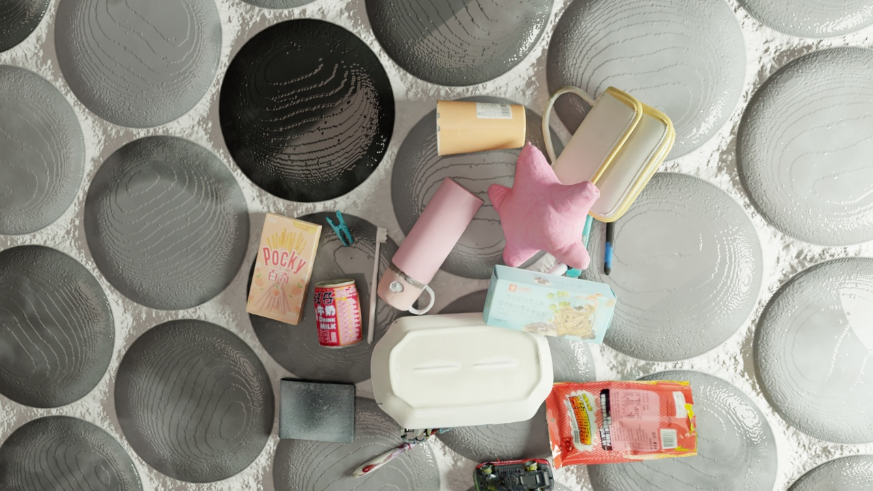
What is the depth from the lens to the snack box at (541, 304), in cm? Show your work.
Opposite edges: (487, 293), (613, 316)
Real size across the line of sight: about 18.0 cm
Apparent size = sqrt((613 - 487)^2 + (316 - 293)^2) = 128 px
Focal length: about 630 px
Depth = focal length * real size / apparent size = 630 * 18.0 / 128 = 88.6 cm
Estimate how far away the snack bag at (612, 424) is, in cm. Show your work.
Opposite edges: (547, 425), (694, 412)
Real size across the line of sight: about 21.3 cm
Apparent size = sqrt((694 - 547)^2 + (425 - 412)^2) = 148 px
Depth = focal length * real size / apparent size = 630 * 21.3 / 148 = 90.7 cm
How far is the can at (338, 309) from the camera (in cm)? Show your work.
Opposite edges: (337, 279), (337, 348)
Real size across the line of sight: about 10.3 cm
Apparent size = 348 - 279 = 69 px
Depth = focal length * real size / apparent size = 630 * 10.3 / 69 = 94.0 cm
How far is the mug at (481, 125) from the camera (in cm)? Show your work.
Opposite edges: (436, 128), (525, 128)
Real size across the line of sight: about 12.6 cm
Apparent size = 525 - 436 = 89 px
Depth = focal length * real size / apparent size = 630 * 12.6 / 89 = 89.2 cm
